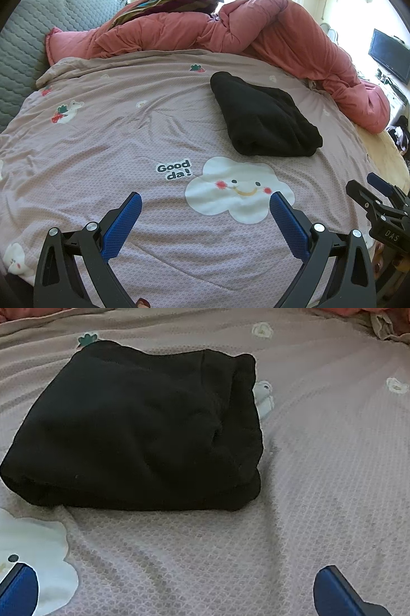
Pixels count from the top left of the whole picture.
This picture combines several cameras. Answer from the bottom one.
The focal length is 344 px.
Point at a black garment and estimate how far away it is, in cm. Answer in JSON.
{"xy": [145, 436], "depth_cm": 24.3}
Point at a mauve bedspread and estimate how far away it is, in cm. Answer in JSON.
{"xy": [346, 498], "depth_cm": 23.6}
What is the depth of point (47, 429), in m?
0.247
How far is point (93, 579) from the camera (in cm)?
20.1
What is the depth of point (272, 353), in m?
0.443
